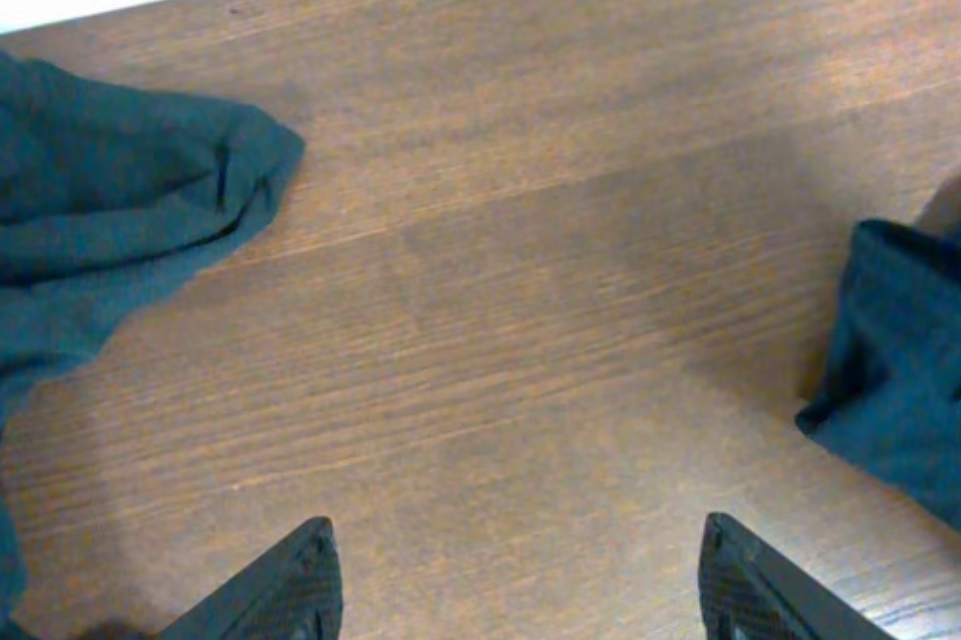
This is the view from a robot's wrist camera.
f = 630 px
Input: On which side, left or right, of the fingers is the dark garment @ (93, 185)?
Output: Left.
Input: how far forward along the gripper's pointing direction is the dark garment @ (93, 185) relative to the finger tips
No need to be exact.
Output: Approx. 0.21 m.
